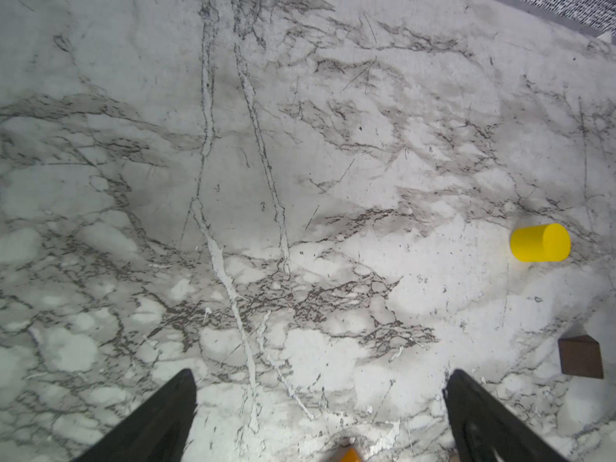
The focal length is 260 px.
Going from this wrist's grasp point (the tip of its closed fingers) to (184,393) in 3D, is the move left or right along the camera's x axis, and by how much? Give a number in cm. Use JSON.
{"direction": "left", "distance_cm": 4.5}

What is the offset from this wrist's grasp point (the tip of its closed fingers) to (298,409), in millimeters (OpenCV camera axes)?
(-11, 67, 91)

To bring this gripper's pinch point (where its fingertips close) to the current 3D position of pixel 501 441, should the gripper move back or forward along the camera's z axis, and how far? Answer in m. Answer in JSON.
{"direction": "back", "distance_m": 0.031}

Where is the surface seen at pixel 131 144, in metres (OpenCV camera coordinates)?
(-0.122, -0.056, 0.186)

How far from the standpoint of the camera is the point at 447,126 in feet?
0.765

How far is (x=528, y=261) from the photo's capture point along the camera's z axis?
232 millimetres

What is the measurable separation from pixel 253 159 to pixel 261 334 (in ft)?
0.396

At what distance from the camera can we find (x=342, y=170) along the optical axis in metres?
0.211

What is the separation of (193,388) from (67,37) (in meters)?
0.233

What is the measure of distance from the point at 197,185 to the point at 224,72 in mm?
86

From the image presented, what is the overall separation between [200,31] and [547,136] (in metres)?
0.333

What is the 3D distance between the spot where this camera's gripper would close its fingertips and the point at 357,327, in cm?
11.2

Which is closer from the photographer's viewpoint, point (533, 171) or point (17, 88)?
point (17, 88)

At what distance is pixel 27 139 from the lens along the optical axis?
0.578 ft

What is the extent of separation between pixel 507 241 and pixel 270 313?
0.725 feet

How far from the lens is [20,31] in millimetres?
183

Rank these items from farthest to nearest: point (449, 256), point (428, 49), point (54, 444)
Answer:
1. point (428, 49)
2. point (449, 256)
3. point (54, 444)

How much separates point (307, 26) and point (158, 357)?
10.32 inches

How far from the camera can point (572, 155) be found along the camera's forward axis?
256mm

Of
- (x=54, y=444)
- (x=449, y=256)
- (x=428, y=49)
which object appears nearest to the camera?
(x=54, y=444)

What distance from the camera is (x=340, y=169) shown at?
211 millimetres

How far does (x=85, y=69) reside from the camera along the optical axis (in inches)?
7.37

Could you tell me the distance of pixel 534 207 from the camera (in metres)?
0.240

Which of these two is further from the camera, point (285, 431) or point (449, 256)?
point (449, 256)

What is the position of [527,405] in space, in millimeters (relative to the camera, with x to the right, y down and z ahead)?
(194, 144, 215)

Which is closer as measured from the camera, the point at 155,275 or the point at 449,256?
the point at 155,275

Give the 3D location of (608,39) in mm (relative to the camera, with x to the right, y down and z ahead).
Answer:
(359, -215, 295)
